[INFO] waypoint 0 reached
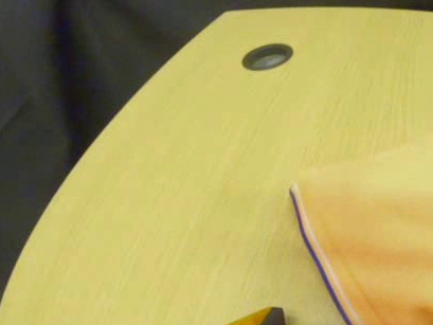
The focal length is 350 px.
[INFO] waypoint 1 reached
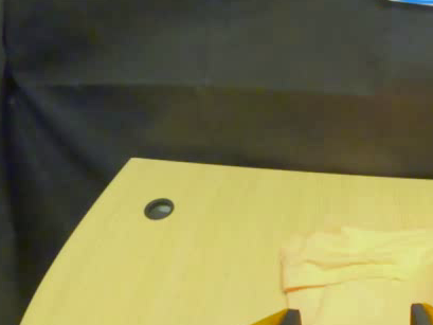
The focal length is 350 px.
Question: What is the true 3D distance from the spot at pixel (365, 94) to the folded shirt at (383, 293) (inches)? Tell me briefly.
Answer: About 15.6 inches, straight-line.

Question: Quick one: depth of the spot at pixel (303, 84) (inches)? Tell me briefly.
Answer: It's roughly 23.2 inches from the lens.

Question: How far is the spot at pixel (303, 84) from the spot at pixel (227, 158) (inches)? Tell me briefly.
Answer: Straight line: 9.8 inches.

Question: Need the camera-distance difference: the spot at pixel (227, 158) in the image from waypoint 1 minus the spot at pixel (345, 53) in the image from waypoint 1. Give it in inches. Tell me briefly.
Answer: The spot at pixel (227, 158) in the image from waypoint 1 is farther by 8.1 inches.

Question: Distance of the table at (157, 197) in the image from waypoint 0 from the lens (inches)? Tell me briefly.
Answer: I'd estimate 10.3 inches.

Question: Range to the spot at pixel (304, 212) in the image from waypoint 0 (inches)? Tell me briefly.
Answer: That's 7.9 inches.

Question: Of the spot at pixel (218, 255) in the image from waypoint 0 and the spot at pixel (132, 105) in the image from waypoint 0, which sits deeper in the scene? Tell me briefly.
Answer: The spot at pixel (132, 105) in the image from waypoint 0 lies farther out.

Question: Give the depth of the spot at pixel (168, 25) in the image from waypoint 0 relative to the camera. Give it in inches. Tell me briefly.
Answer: Looks like 23.8 inches.

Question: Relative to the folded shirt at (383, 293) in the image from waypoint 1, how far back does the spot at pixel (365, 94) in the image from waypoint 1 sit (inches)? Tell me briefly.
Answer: Around 6.4 inches deeper.

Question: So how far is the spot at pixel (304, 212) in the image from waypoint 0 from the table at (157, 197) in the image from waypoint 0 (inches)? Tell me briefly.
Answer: About 4.6 inches.

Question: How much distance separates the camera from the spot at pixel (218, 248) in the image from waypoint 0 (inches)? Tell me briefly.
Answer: Around 8.2 inches.

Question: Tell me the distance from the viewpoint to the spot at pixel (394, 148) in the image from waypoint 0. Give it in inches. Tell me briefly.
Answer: About 8.3 inches.

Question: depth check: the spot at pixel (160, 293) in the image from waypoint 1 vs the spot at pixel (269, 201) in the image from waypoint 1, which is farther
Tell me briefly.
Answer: The spot at pixel (269, 201) in the image from waypoint 1 lies farther out.

